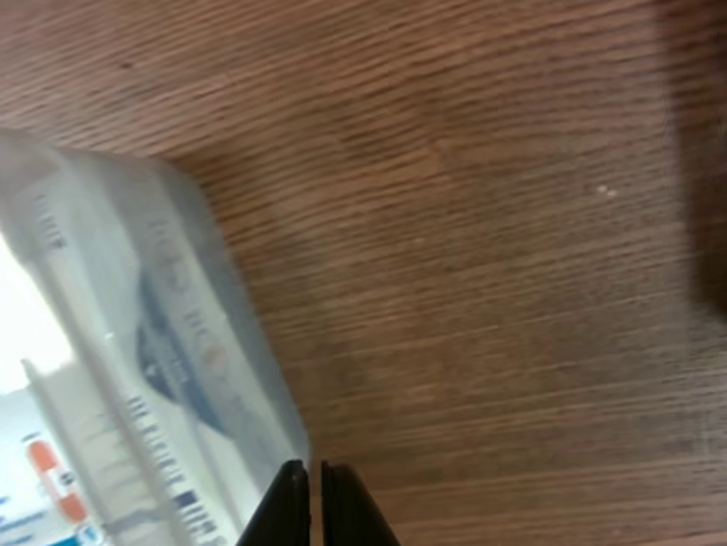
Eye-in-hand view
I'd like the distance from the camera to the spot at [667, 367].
The spot at [667, 367] appears at a camera distance of 16.0 centimetres.
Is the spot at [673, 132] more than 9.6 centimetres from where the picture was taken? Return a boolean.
true
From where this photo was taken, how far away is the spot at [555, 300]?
The scene depth at the spot at [555, 300] is 16.0 centimetres.
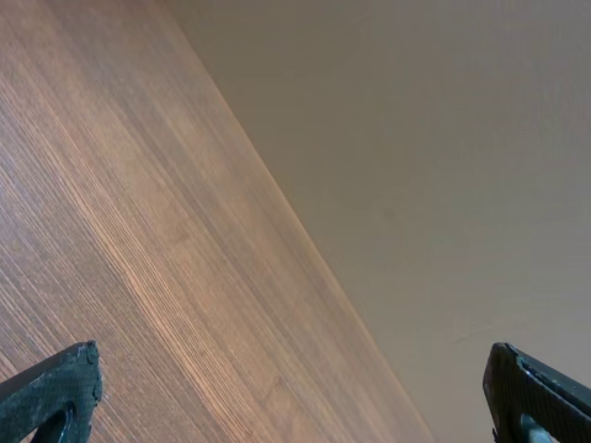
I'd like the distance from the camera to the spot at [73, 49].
The spot at [73, 49] appears at a camera distance of 37.2 centimetres.
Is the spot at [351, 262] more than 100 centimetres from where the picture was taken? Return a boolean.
false
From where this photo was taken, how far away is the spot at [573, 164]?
The scene depth at the spot at [573, 164] is 52.8 centimetres.
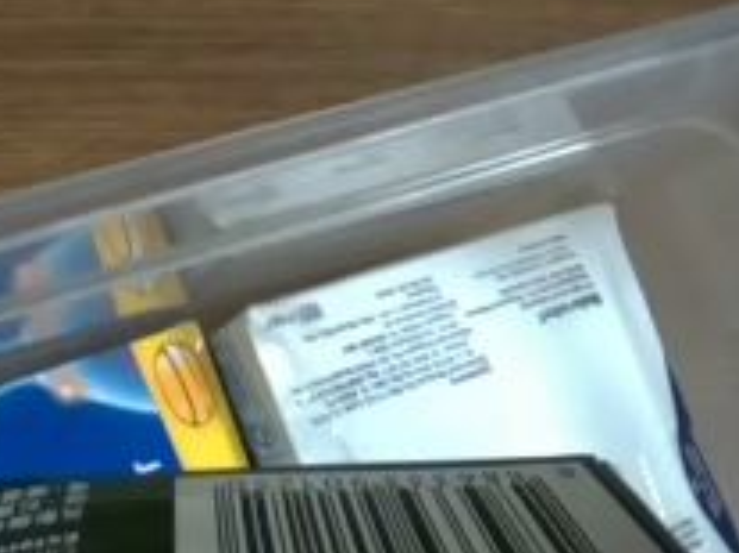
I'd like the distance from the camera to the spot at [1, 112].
The spot at [1, 112] appears at a camera distance of 21.9 centimetres.
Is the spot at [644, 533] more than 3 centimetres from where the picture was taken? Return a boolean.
true
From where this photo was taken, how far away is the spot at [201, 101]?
The scene depth at the spot at [201, 101] is 23.8 centimetres.
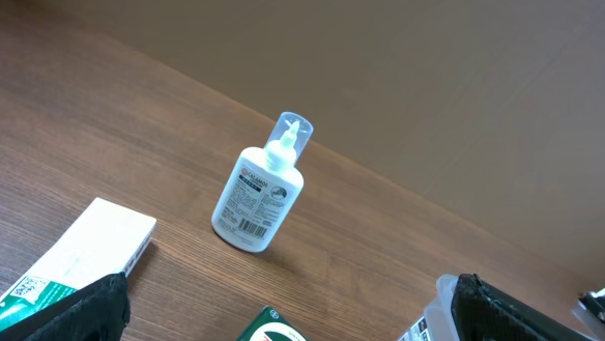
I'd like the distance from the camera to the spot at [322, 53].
The spot at [322, 53] appears at a camera distance of 55.9 centimetres.
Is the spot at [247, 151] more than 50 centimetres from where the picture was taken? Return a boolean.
false
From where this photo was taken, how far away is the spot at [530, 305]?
The scene depth at the spot at [530, 305] is 51.7 centimetres.
